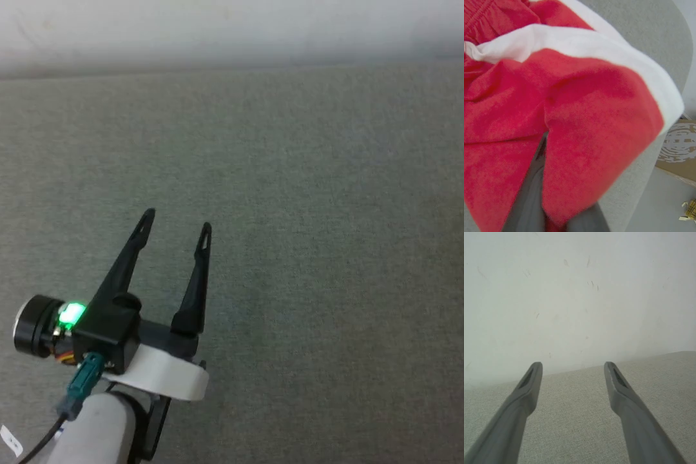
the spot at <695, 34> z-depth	43.9 cm
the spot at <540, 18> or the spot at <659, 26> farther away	The spot at <659, 26>
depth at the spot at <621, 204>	29.3 cm
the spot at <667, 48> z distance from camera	29.7 cm
